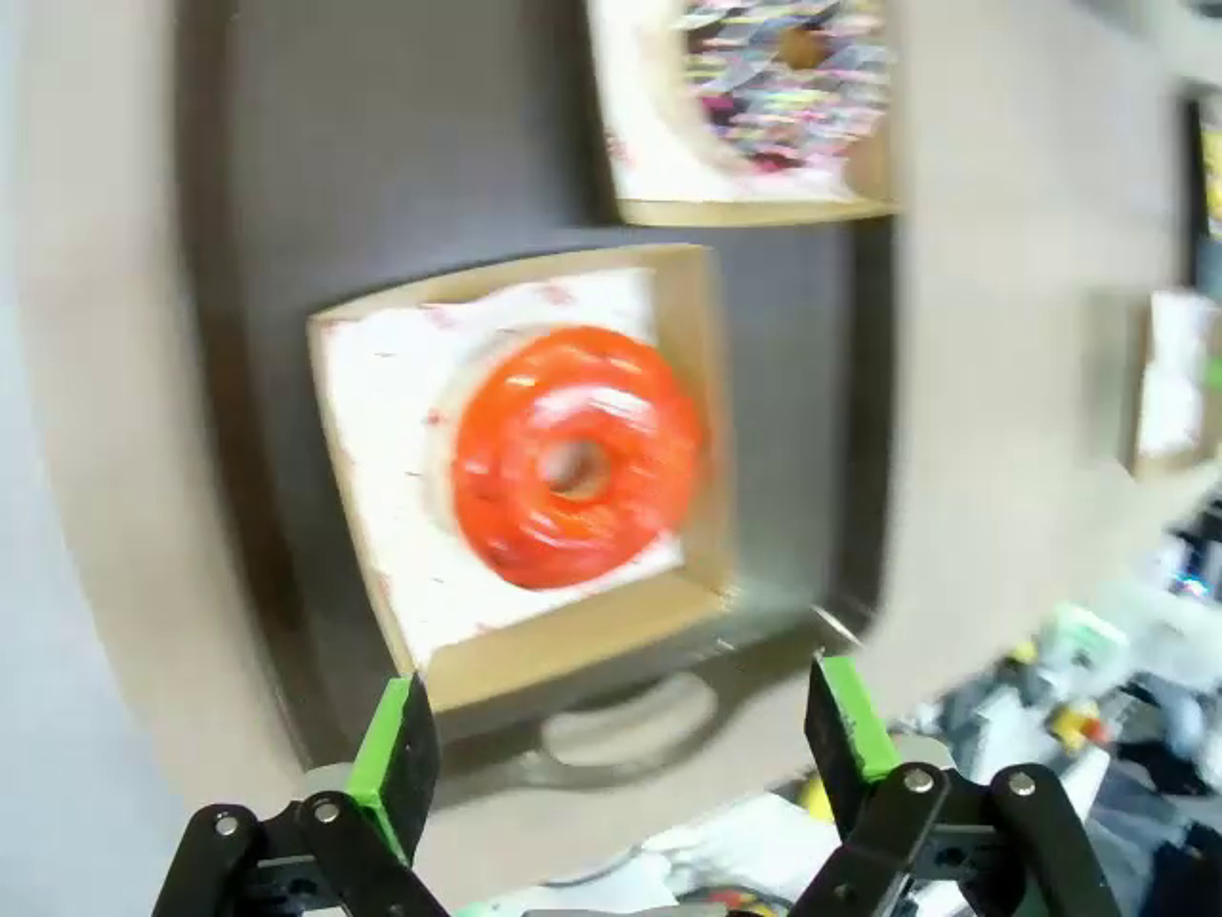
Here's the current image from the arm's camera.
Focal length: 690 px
Operator: Set the gripper width for the glossy red donut: how wide is it?
a: 0.089 m b: 0.138 m
Robot: a
Operator: Which is nearest the camera out of the paper-lined cardboard tray at column 524, row 639 and the glossy red donut?
a: the glossy red donut b: the paper-lined cardboard tray
Robot: a
